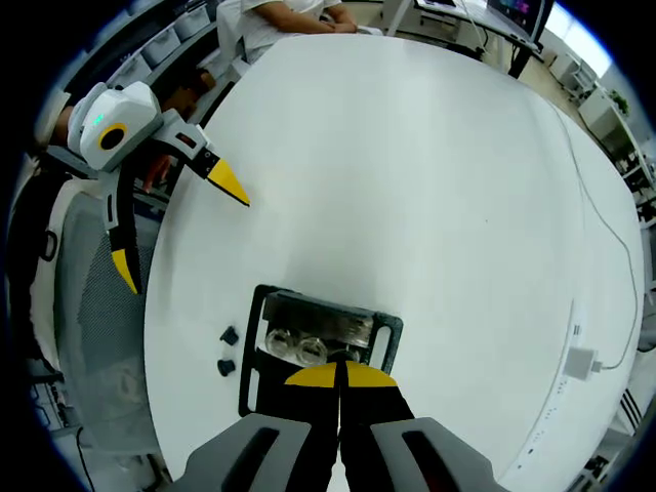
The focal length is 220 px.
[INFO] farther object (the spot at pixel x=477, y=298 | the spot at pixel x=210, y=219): The spot at pixel x=210, y=219
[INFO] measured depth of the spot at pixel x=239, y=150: 22.3cm
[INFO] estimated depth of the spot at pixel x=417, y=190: 19.5cm
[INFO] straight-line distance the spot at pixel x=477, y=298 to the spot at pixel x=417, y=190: 12.0cm
